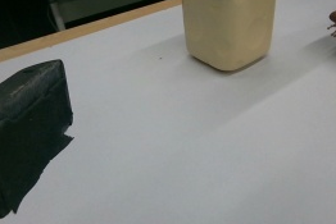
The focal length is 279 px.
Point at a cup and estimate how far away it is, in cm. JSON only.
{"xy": [228, 8], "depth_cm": 26.3}
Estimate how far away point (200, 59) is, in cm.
32.8
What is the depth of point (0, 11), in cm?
141.3
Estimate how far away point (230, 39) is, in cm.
28.2
